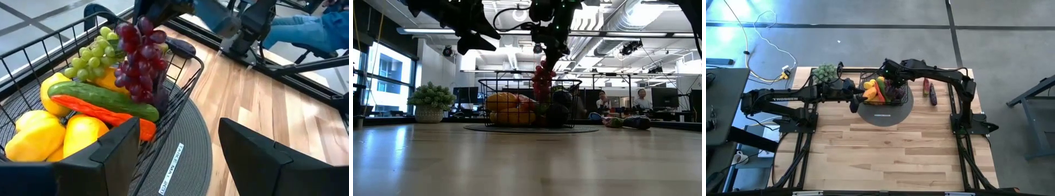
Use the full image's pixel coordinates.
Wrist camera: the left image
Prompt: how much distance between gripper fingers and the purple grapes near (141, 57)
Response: Measured at the fingertips, my distance to the purple grapes near (141, 57) is 6.7 inches.

